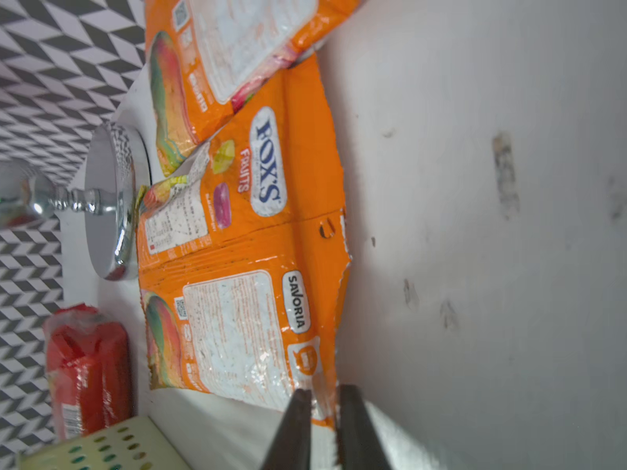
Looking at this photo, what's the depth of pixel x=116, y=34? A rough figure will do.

roughly 217 millimeters

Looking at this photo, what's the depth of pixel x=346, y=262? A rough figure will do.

roughly 96 millimeters

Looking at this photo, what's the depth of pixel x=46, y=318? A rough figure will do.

roughly 529 millimeters

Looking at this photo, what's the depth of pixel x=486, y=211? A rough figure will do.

roughly 77 millimeters

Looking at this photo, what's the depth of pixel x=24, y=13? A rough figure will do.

roughly 192 millimeters

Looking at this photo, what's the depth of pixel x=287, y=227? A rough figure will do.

roughly 94 millimeters

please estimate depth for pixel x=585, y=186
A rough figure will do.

roughly 65 millimeters

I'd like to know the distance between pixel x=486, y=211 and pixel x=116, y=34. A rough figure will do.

roughly 298 millimeters

